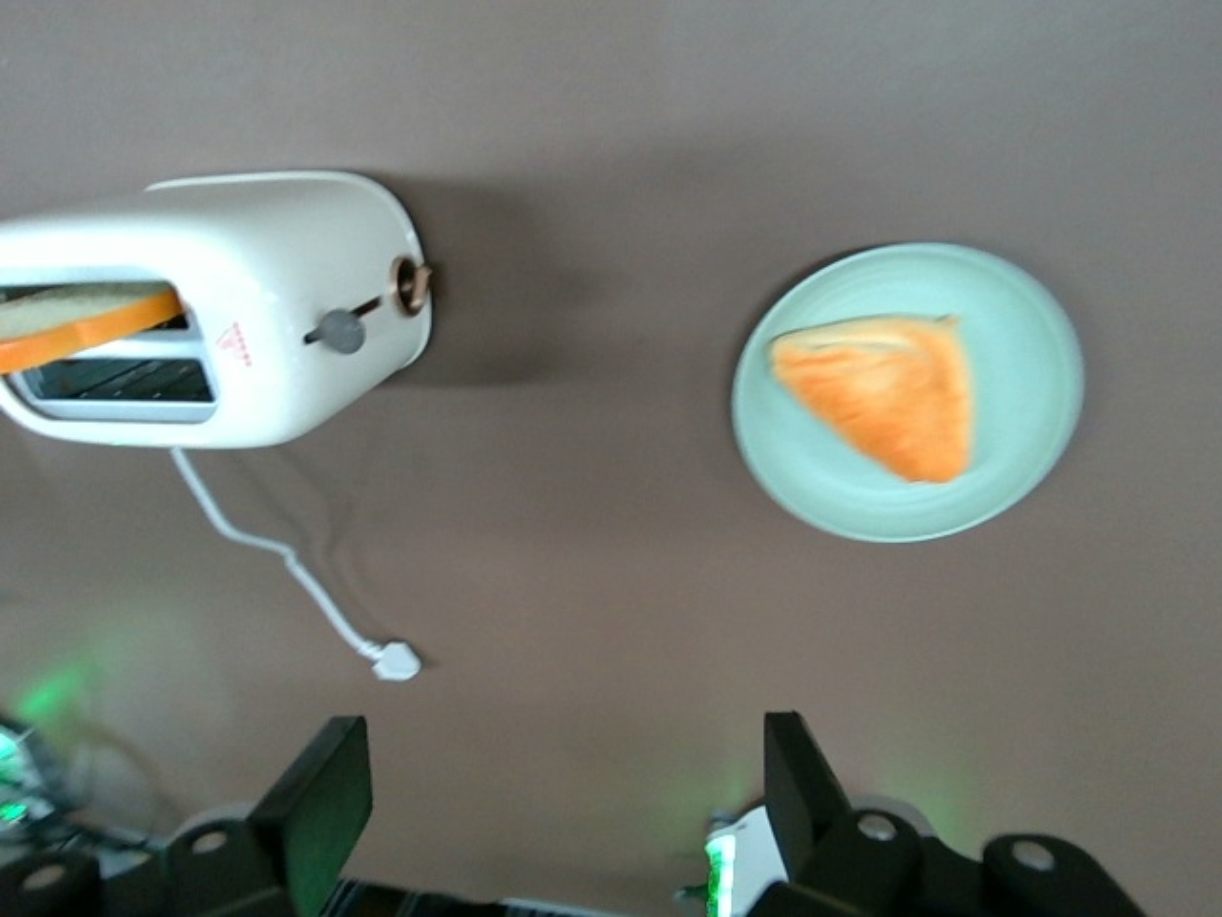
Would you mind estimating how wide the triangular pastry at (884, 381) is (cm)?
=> approx. 10.0 cm
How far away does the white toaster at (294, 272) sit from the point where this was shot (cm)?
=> approx. 38.1 cm
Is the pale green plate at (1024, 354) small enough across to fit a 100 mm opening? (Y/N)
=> N
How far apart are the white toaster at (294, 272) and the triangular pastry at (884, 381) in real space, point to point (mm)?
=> approx. 330 mm
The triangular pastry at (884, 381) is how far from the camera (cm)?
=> approx. 42.7 cm
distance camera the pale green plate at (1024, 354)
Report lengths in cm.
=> approx. 43.6 cm
